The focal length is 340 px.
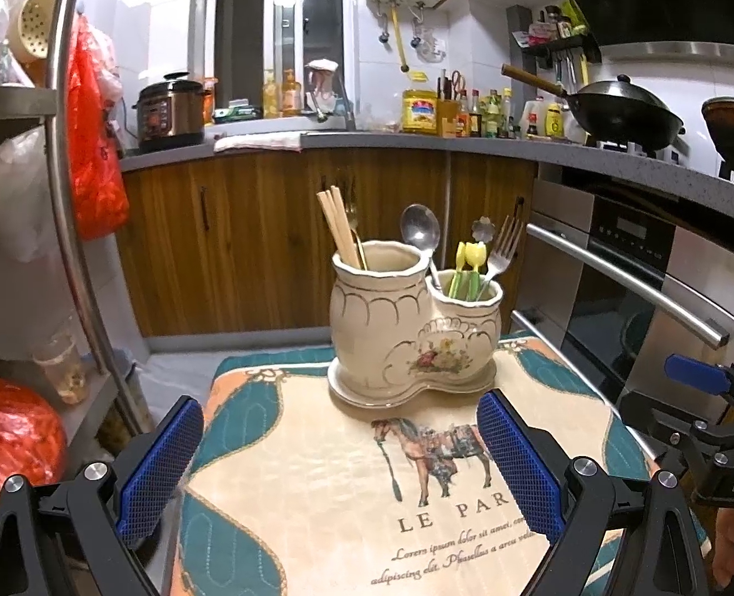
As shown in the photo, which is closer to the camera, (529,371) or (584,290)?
(529,371)

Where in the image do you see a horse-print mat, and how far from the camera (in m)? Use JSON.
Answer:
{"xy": [341, 518], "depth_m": 0.221}

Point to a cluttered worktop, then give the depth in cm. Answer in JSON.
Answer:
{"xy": [397, 138], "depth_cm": 102.0}

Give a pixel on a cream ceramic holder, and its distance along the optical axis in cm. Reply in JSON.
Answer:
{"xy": [397, 335], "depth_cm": 28.4}

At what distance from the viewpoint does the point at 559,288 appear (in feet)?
2.11

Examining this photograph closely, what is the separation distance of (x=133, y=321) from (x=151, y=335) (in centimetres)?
10.1

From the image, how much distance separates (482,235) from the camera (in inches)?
14.05

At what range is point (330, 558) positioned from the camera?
0.19 metres

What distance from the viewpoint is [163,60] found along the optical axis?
3.413ft

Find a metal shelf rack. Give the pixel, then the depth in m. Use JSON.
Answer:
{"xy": [66, 212], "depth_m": 0.315}

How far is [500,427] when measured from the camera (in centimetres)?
9.5

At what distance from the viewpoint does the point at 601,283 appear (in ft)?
1.73

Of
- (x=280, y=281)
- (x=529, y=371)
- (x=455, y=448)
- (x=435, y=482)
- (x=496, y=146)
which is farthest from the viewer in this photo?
(x=280, y=281)

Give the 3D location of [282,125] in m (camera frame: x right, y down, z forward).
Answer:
(-0.382, -0.811, 1.423)

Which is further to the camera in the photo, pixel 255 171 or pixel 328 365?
pixel 255 171

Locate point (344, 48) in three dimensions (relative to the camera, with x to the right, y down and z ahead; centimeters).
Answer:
(-9.4, -132.2, 145.8)

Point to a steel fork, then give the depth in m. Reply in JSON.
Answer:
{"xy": [504, 251], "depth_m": 0.345}

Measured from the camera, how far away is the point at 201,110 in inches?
41.25

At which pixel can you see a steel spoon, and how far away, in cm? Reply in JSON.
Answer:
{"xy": [420, 229], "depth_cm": 33.6}

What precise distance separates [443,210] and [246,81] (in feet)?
3.90

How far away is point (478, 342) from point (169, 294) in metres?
1.15

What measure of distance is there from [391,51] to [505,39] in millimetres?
568

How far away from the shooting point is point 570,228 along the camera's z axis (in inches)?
23.22
